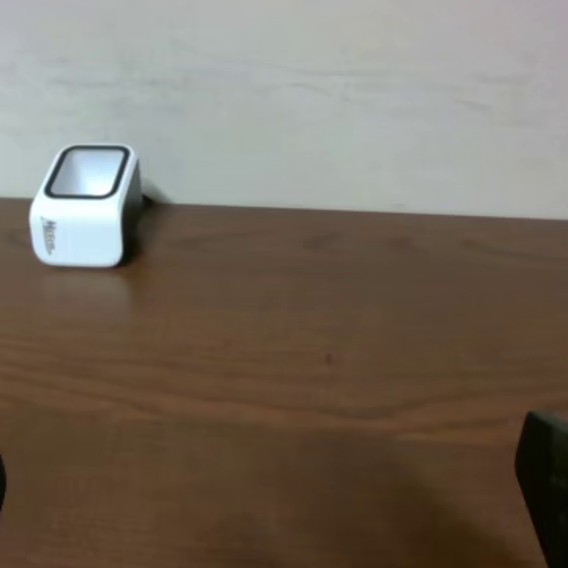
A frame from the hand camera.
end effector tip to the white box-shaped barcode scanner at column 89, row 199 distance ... 16 inches
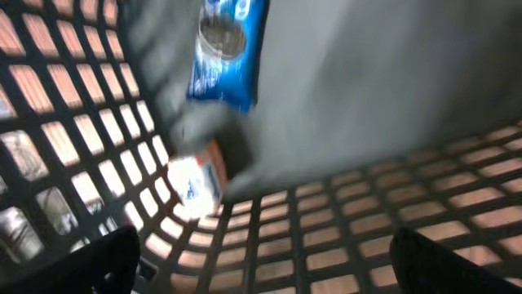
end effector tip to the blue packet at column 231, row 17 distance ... 8 inches
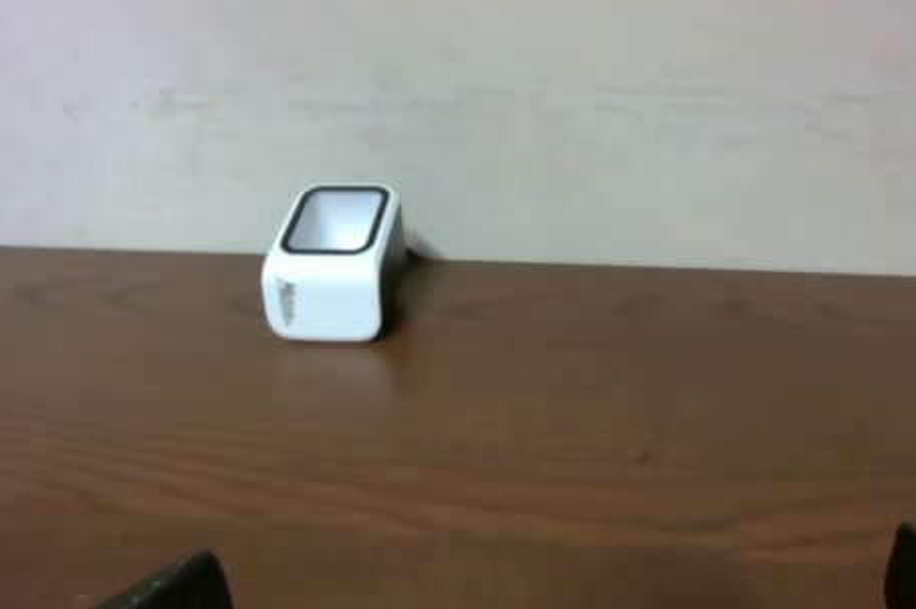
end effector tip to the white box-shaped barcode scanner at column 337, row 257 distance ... 16 inches
